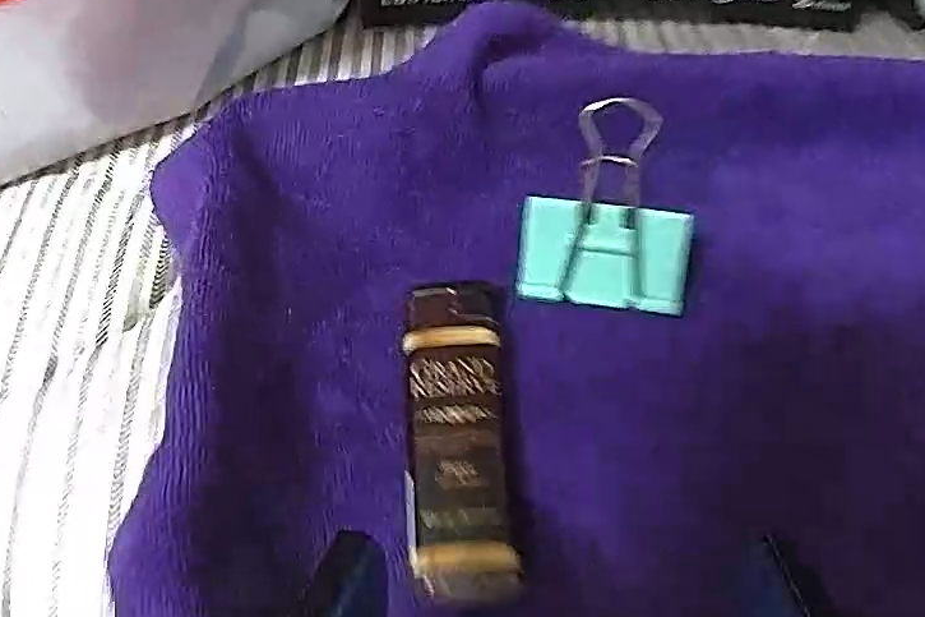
1. If I put my fingers on the left side of the brown lighter at [459, 446], from the camera's view, are they between the brown lighter at [459, 446] and the mint binder clip at [605, 252]?
no
2. Suppose the picture is spun 180°: on which side of the mint binder clip at [605, 252] does the brown lighter at [459, 446] land, right or left?
right
3. Turned upside down by a half turn, would the image show the purple towel at [833, 432] in its left half?
yes
